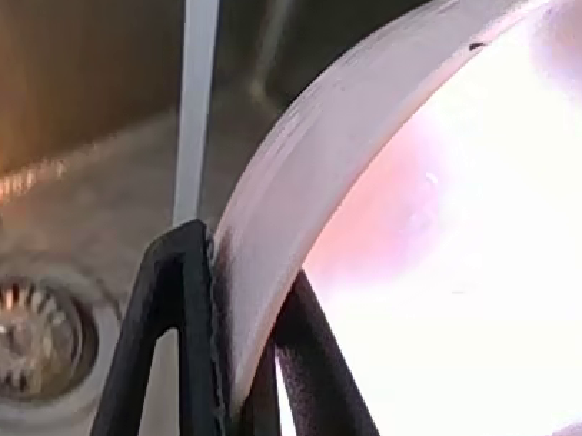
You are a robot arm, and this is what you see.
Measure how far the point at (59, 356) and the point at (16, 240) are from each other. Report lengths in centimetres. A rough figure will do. I get 8 centimetres.
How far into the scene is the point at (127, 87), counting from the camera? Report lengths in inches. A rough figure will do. The depth is 24 inches.
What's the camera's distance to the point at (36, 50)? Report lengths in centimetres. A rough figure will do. I'd say 52 centimetres.
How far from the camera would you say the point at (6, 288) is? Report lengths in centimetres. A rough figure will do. I'd estimate 56 centimetres.
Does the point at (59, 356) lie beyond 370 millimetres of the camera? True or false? True
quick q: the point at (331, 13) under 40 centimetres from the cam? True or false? False
